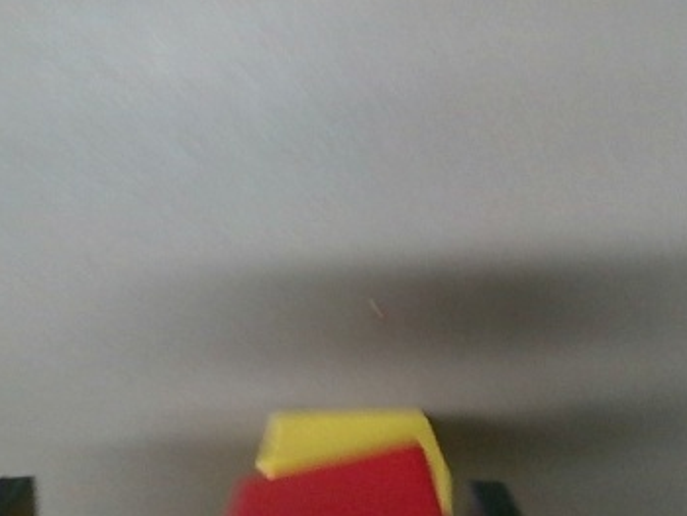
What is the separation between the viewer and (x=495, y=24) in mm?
228

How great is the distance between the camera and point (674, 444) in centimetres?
24.6

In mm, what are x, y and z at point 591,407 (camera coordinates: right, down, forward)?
(77, 46, 244)

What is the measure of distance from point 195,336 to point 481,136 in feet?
0.356

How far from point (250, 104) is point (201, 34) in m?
0.026

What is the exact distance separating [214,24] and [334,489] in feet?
0.459

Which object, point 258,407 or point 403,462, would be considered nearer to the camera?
point 403,462

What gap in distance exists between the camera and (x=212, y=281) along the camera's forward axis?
0.237m

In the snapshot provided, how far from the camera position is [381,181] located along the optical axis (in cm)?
23.4

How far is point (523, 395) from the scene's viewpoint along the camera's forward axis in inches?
9.58

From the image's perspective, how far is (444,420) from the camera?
0.244 meters

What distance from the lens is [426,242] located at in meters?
0.237

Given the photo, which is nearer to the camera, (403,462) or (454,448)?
(403,462)

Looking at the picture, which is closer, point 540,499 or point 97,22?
point 97,22

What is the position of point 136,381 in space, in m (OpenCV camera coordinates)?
(-0.066, 0.039, 0.241)

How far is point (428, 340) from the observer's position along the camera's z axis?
0.241 meters

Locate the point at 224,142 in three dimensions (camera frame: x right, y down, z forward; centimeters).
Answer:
(-3.7, -3.6, 23.2)

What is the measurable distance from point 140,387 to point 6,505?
10.6 centimetres

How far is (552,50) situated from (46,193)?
162 millimetres

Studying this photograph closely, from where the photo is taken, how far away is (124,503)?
24.7 cm

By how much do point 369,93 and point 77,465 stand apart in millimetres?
151
